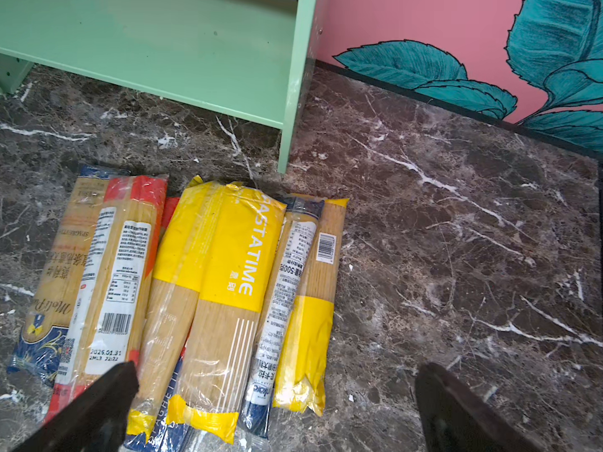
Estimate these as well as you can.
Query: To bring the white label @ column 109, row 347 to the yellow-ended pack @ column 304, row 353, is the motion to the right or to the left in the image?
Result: right
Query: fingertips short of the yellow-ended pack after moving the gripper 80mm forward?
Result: Yes
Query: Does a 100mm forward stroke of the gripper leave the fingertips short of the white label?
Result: Yes
